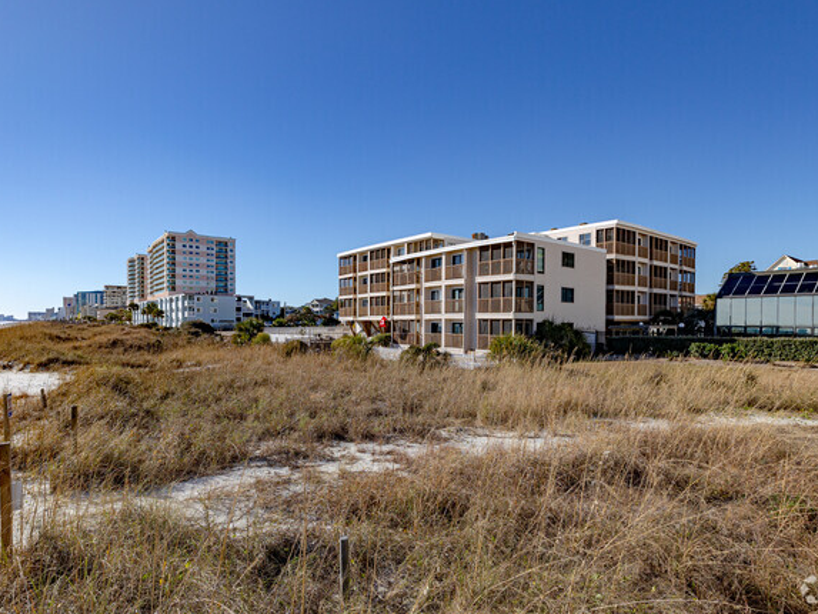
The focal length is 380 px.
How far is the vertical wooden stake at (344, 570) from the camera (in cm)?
220.9
